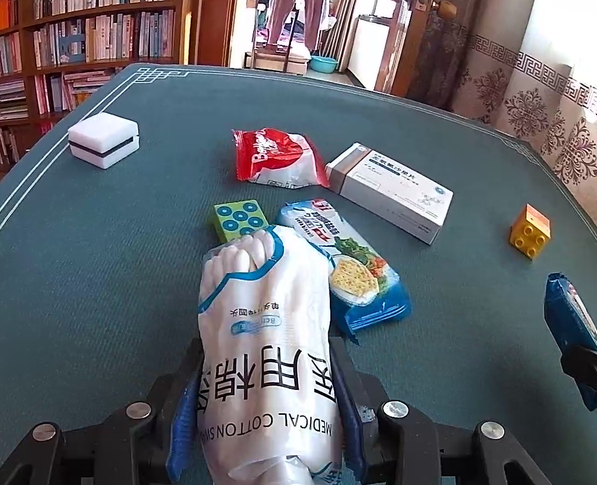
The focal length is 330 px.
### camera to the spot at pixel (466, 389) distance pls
~16.1 cm.

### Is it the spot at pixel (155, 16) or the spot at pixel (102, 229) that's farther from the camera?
The spot at pixel (155, 16).

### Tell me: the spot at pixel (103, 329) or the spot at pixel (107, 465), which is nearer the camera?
The spot at pixel (107, 465).

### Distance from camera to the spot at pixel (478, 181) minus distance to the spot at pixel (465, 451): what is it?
~29.3 cm.

